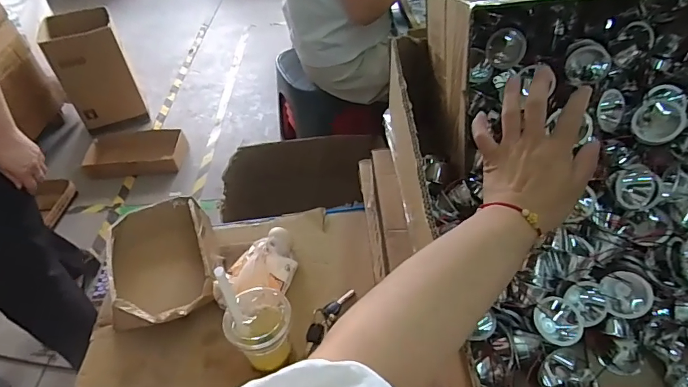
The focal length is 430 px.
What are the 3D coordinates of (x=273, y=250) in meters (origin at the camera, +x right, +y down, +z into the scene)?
(-0.123, 0.099, 0.756)

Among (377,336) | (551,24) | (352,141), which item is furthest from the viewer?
(352,141)

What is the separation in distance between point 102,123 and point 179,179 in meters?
0.47

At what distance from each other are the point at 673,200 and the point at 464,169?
0.624ft

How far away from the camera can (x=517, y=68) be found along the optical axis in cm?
46.8

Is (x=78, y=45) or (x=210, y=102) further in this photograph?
(x=210, y=102)

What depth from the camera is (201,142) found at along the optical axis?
181.3 centimetres

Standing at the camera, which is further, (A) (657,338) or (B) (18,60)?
(B) (18,60)

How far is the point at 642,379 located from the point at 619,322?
0.168 ft

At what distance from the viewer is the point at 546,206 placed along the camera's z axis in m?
0.35

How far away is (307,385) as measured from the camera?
21.0cm

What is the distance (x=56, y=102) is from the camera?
1.82 metres

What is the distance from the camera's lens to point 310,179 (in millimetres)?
1157

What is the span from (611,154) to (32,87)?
1971 millimetres

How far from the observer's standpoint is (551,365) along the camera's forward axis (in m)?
0.40

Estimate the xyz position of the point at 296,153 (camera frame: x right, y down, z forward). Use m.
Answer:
(-0.128, -0.107, 1.159)

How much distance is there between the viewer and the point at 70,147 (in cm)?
186.4

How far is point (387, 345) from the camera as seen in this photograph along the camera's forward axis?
262 millimetres

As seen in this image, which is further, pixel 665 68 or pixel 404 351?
pixel 665 68

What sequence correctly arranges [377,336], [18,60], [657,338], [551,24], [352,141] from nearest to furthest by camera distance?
1. [377,336]
2. [657,338]
3. [551,24]
4. [352,141]
5. [18,60]

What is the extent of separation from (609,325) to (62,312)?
0.98 meters

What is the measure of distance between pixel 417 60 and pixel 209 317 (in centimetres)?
51.5

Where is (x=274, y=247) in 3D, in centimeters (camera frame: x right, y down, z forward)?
(-12.2, 9.5, 75.9)
